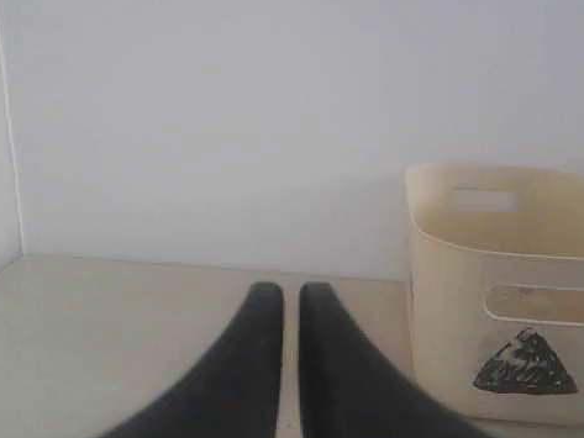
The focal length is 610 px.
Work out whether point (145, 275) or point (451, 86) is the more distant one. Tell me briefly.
Point (145, 275).
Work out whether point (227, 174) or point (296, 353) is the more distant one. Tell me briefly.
Point (227, 174).
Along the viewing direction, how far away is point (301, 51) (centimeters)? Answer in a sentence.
The depth is 64.1 cm.
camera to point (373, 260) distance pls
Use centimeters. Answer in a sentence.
Its depth is about 72.0 cm.
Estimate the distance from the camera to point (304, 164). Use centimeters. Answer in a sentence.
I'd estimate 68.8 cm.
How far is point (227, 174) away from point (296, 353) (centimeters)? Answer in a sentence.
My estimate is 60.8 cm.
